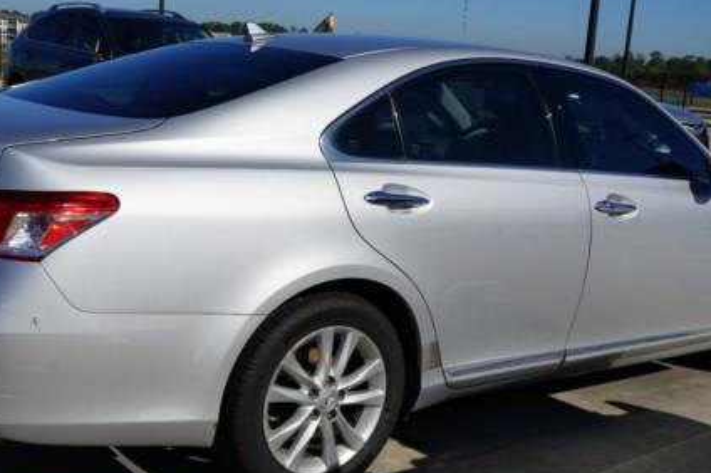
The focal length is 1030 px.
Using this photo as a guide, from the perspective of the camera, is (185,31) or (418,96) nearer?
(418,96)

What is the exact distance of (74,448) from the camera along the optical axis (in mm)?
3735

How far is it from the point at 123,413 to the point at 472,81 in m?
1.89

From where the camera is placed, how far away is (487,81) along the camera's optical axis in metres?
4.06

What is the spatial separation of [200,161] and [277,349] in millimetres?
627

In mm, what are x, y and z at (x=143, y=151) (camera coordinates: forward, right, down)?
(3070, -632, -252)

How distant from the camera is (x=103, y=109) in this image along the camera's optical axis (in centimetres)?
354

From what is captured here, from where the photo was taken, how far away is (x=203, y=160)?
3.15 meters

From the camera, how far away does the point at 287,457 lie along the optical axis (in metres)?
3.38

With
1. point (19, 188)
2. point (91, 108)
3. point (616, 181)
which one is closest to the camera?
point (19, 188)

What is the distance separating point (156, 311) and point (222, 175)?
465mm

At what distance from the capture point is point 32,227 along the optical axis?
284 centimetres

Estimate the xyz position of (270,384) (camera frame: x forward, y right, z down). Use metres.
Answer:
(3.24, -0.27, 0.47)

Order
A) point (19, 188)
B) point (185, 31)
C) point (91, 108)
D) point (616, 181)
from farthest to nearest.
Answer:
point (185, 31)
point (616, 181)
point (91, 108)
point (19, 188)

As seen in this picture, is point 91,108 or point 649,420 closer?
point 91,108

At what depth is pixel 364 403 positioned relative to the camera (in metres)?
3.54

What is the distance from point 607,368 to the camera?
14.7ft

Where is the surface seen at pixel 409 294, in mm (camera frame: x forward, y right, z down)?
(3534, 187, 198)

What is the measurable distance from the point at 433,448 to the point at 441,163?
3.71ft

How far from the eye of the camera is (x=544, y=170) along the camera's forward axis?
4056mm

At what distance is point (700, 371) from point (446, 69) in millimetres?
2472

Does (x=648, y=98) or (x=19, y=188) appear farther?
(x=648, y=98)

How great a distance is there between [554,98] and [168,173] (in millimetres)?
1840
